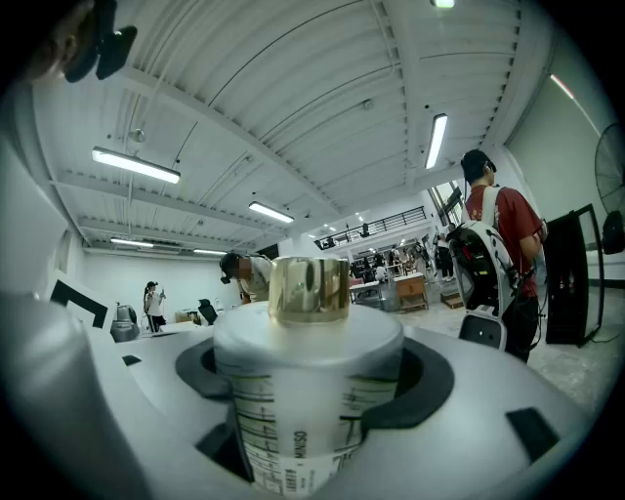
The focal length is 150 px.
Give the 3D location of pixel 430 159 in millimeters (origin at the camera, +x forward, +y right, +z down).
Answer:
(1810, 1952, -1406)

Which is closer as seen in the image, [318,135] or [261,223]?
[318,135]

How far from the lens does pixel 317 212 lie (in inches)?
154.35

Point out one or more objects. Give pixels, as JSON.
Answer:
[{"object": "white cylindrical container", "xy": [307, 376]}]

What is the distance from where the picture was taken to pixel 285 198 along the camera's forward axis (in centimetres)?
297.9

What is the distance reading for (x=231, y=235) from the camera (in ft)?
13.83

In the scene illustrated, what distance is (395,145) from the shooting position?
192.3 cm

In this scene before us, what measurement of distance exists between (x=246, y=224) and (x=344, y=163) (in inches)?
102.04

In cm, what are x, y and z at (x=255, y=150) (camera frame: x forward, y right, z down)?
(152.8, -66.6, -113.7)

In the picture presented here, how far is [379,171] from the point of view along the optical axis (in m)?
2.56

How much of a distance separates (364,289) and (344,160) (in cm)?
266.9

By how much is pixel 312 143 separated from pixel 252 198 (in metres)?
1.60

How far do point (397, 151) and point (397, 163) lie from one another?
1.127ft

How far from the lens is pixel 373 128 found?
159.4 cm

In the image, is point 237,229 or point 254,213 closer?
point 254,213

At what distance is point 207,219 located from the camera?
117.58 inches

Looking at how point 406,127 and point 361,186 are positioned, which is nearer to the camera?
point 406,127

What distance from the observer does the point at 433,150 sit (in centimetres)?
160.4
